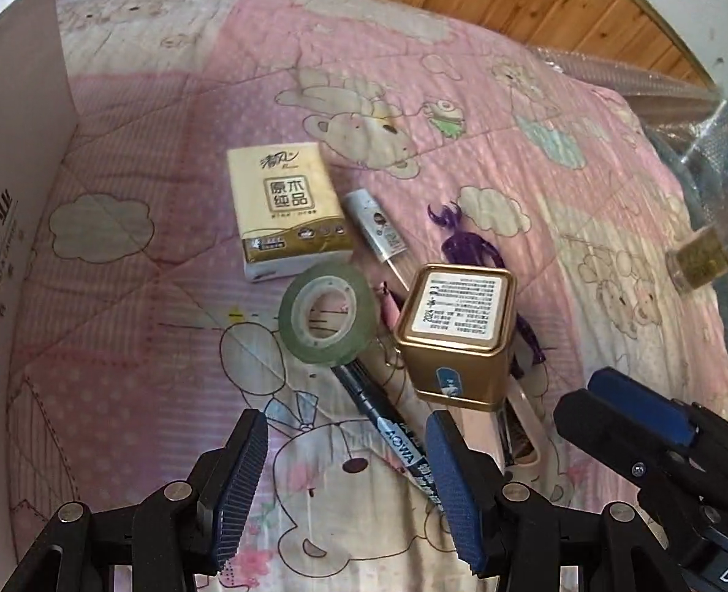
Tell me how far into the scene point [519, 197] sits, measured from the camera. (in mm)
About 286 mm from the camera.

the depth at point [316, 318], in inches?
It's roughly 7 in from the lens.

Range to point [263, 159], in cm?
Its depth is about 19 cm.

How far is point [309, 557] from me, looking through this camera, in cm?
14 cm from the camera.

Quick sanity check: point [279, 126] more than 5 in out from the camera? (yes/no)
Yes

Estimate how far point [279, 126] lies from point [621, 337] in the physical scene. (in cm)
Estimated: 31 cm.

